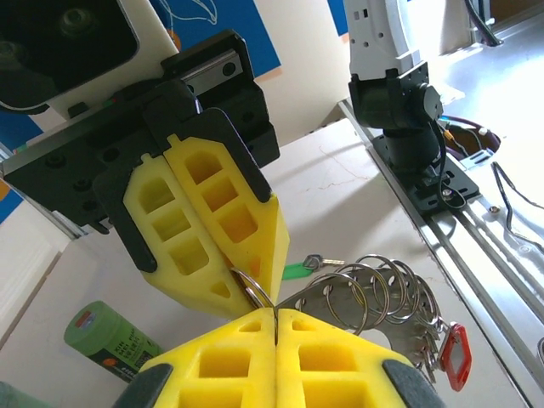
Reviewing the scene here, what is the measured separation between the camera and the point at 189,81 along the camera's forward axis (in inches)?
5.26

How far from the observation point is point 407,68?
347 mm

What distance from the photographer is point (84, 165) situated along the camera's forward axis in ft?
0.404

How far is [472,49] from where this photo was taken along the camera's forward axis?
639mm

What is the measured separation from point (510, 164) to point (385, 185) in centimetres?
14.5

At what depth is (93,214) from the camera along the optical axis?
14.4 centimetres

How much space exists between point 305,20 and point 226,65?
1.898 feet

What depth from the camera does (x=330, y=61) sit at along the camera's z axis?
677 millimetres

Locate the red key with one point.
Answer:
(456, 357)

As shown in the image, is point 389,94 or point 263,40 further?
point 263,40

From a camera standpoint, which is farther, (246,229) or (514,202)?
(514,202)

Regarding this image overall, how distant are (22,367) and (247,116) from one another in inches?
23.41

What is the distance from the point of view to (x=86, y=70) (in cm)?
9.7

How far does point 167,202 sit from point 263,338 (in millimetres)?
64

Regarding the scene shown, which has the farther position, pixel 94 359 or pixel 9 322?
pixel 9 322

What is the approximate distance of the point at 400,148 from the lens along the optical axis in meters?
0.418

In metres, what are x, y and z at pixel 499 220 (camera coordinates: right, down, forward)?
(0.234, 0.018, 0.341)

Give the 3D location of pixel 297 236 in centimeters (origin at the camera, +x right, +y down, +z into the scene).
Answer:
(3.5, 4.5, 45.9)
